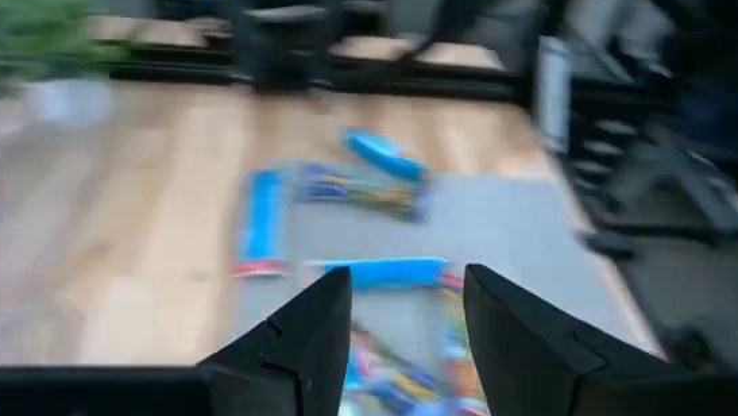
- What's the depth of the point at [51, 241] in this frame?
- 40.6 cm
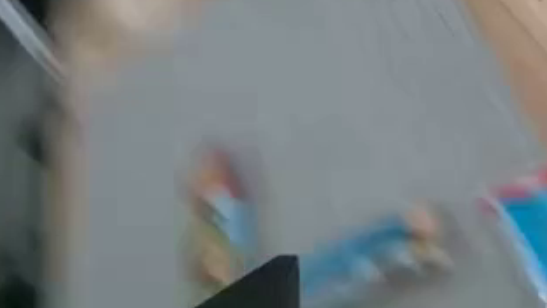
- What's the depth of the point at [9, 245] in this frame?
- 51.5 cm
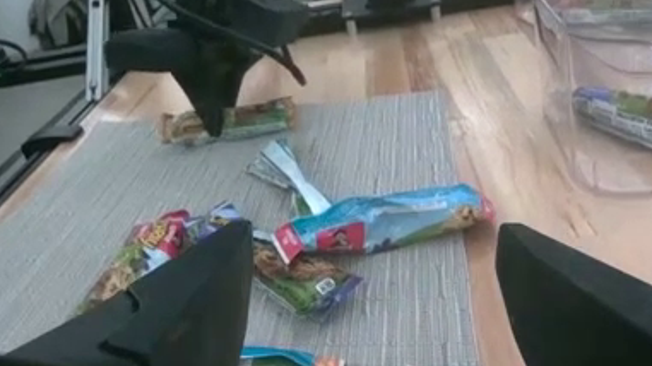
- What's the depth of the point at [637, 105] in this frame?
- 37.6 cm
